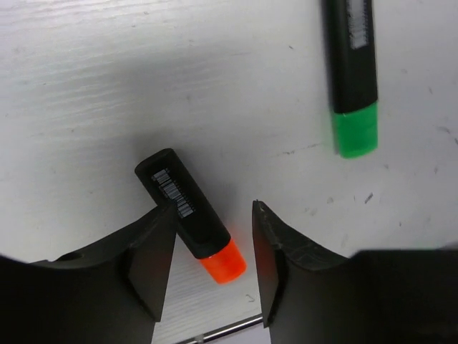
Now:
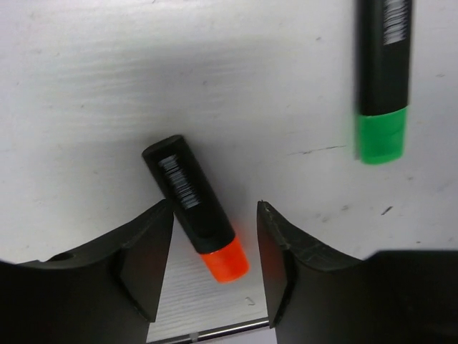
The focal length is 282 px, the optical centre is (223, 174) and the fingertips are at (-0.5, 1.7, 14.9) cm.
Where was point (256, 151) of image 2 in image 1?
[243, 155]
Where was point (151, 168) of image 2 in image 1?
[145, 183]
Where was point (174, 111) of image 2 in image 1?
[161, 126]
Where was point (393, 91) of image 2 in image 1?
[362, 88]
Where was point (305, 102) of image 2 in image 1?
[284, 105]
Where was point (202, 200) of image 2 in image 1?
[196, 208]
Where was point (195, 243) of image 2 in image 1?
[193, 249]
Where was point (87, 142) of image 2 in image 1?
[81, 163]
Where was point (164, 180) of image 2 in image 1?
[158, 192]
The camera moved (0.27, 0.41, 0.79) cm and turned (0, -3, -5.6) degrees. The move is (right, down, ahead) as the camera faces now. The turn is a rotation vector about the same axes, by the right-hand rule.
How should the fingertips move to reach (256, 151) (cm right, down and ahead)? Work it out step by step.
Match in image 1: (243, 155)
Lens distortion: small
Corrected for the turn = (243, 155) rotated by (0, 3, 5.6) degrees = (260, 158)
Disparity in y = 158 − 151 = 7 px, too small to triangulate
Estimated depth ≈ 16.4 cm
Right of the camera = (x − centre x) × depth / focal length = (256 − 223) × 16.4 / 282 = 1.9 cm
Down from the camera = (y − centre y) × depth / focal length = (151 − 174) × 16.4 / 282 = -1.3 cm
Offset = (right, down, depth) − fingertips = (1.9, -1.3, 16.4) − (-0.5, 1.7, 14.9) = (2.4, -3.0, 1.5) cm
If I closed now, would that point be between the fingertips? no
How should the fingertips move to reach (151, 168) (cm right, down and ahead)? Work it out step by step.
Match in image 1: (145, 183)
Lens distortion: small
Corrected for the turn = (145, 183) rotated by (0, 3, 5.6) degrees = (160, 176)
Disparity in x = 160 − 151 = 9 px, too small to triangulate
Estimated depth ≈ 14.7 cm
Right of the camera = (x − centre x) × depth / focal length = (151 − 223) × 14.7 / 282 = -3.8 cm
Down from the camera = (y − centre y) × depth / focal length = (168 − 174) × 14.7 / 282 = -0.3 cm
Offset = (right, down, depth) − fingertips = (-3.8, -0.3, 14.7) − (-0.5, 1.7, 14.9) = (-3.3, -2.0, -0.2) cm
If I closed now, would that point be between the fingertips? maybe
